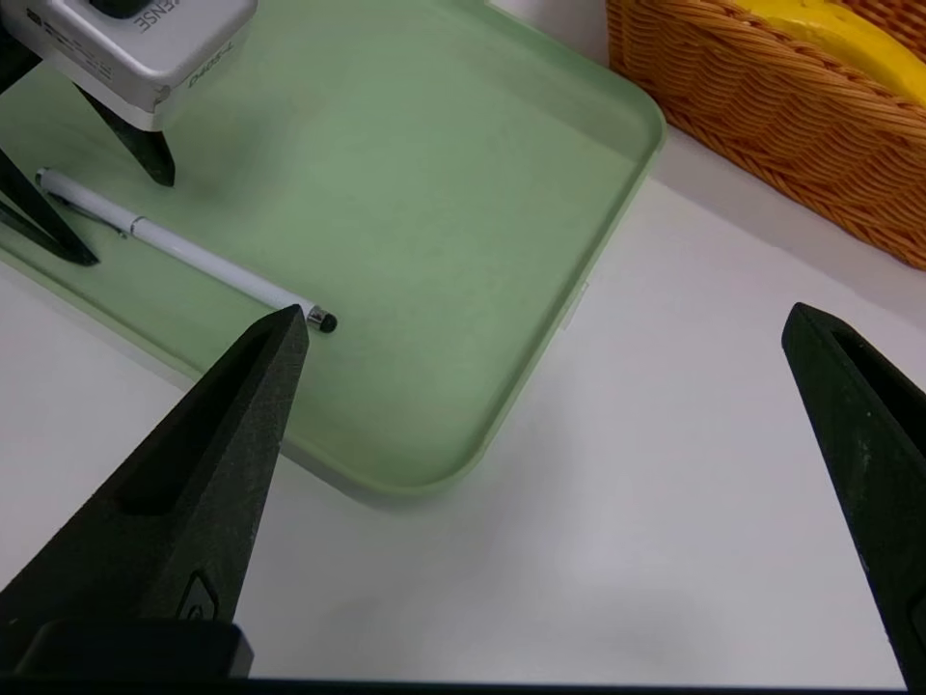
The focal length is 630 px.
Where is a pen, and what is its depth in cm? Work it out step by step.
Pixel: (184, 257)
Opposite edges: (39, 176), (333, 328)
Size in the image = √((333 - 39)² + (328 - 176)²) = 331 px
Physical size ≈ 13.8 cm
Distance = focal length · physical size / size in the image = 630 · 13.8 / 331 = 26.3 cm
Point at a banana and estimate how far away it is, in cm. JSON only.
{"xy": [889, 67], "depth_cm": 34.2}
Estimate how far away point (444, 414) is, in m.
0.252
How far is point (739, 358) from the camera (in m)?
0.295
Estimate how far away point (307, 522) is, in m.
0.224
